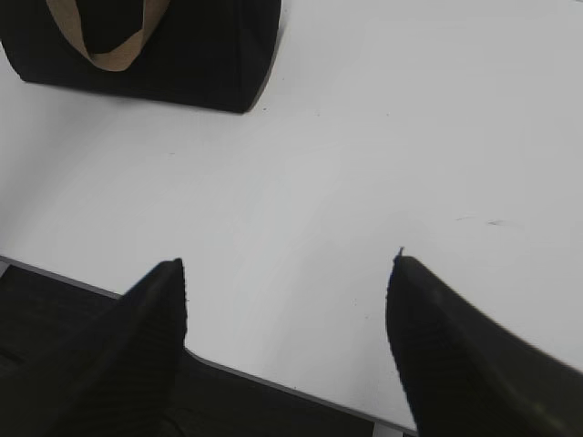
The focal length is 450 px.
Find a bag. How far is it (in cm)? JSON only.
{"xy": [182, 55], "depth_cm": 40.5}
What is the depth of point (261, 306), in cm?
33.1
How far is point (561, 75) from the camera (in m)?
0.466
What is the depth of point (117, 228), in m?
0.370
